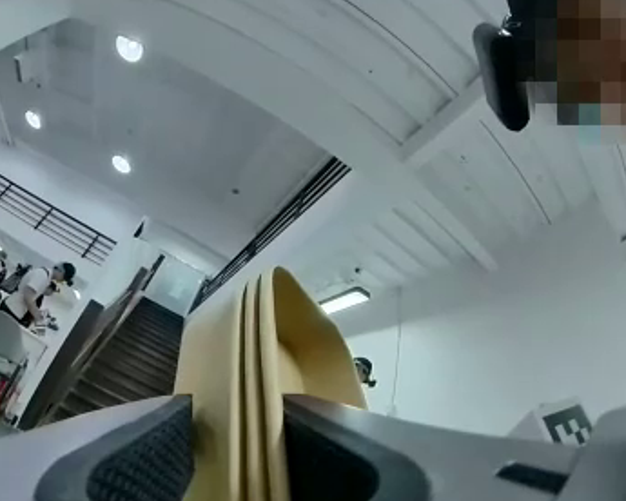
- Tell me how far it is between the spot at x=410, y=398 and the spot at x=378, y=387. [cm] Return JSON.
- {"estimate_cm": 38.6}
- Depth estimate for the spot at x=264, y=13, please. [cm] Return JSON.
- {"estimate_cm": 125.6}
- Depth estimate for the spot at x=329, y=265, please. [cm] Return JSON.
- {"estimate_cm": 292.3}
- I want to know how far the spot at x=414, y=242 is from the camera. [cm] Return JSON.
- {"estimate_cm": 246.3}
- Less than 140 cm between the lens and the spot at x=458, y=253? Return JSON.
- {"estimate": false}
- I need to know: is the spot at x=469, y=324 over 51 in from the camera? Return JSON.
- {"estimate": true}
